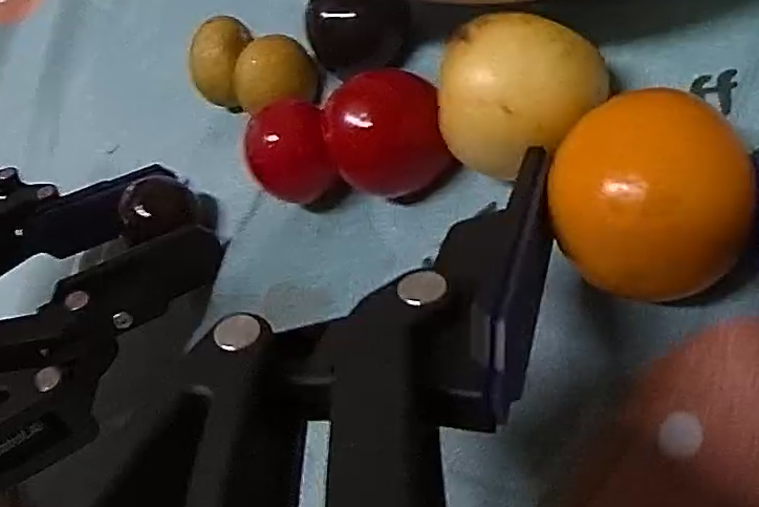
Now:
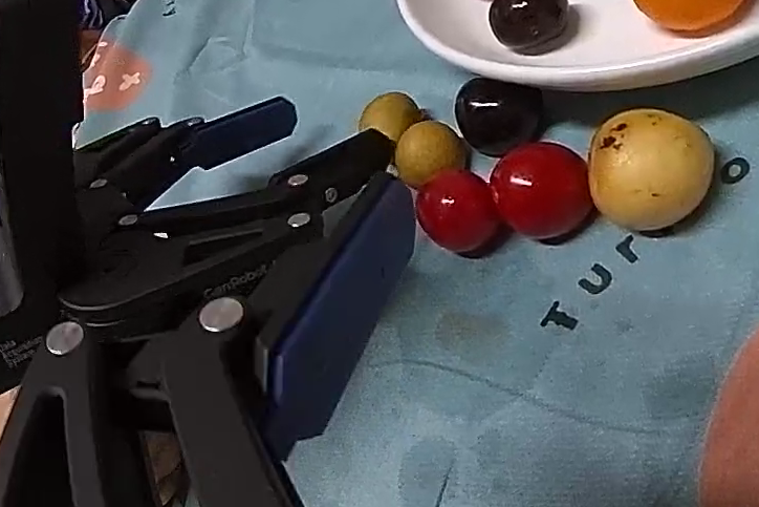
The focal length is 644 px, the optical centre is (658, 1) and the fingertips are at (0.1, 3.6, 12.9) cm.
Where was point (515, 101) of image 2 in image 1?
[375, 14]
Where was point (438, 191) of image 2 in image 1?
[266, 125]
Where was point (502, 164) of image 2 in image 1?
[339, 93]
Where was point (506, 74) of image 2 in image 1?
out of view
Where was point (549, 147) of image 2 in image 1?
[399, 74]
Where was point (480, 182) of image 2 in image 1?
[318, 116]
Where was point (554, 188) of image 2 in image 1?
[397, 128]
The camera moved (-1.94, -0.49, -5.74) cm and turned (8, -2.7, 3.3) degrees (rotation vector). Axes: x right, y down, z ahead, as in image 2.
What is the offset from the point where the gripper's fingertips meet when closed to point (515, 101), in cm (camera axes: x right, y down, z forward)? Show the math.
Same point in image 1: (375, 14)
Lens distortion: too large to triangulate
Depth by eye: about 22.5 cm
Right of the camera = (x - centre x) * depth / focal length = (515 - 658) * 22.5 / 644 = -5.0 cm
Down from the camera = (y - centre y) * depth / focal length = (101 - 1) * 22.5 / 644 = 3.5 cm
From the fingertips = (right, down, depth) - fingertips = (-5.0, 3.5, 22.5) - (0.1, 3.6, 12.9) = (-5.1, -0.1, 9.6) cm
Is that point where the fingertips would close? no
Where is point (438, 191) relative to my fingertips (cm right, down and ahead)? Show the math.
Same point in image 1: (266, 125)
Lens distortion: too large to triangulate
Depth by eye: about 19.5 cm
Right of the camera: about -7.2 cm
Down from the camera: about 6.2 cm
From the fingertips = (right, down, depth) - fingertips = (-7.2, 6.2, 19.5) - (0.1, 3.6, 12.9) = (-7.3, 2.6, 6.6) cm
Is that point where the fingertips would close? no
